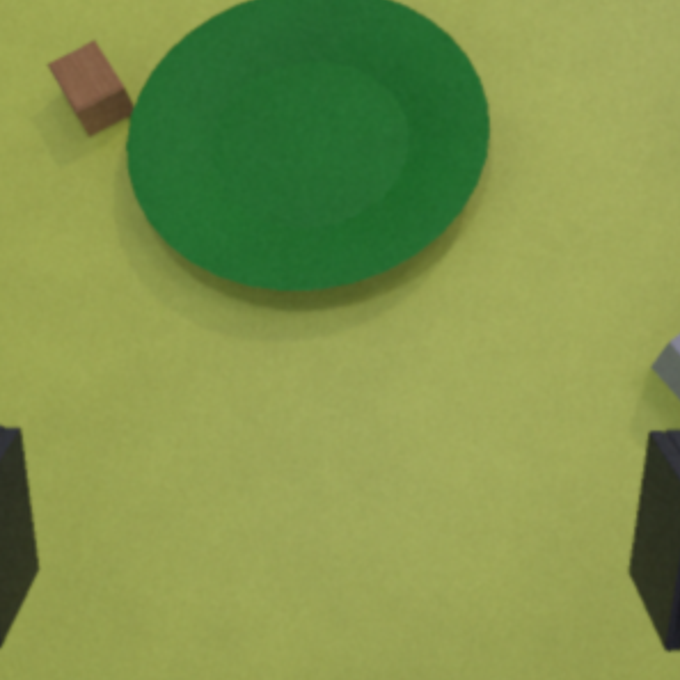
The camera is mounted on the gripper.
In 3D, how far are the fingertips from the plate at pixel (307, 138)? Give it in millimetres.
273 mm
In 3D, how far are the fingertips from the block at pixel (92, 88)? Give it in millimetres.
302 mm
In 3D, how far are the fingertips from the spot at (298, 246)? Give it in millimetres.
233 mm
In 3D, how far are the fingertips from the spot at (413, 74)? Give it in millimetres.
288 mm
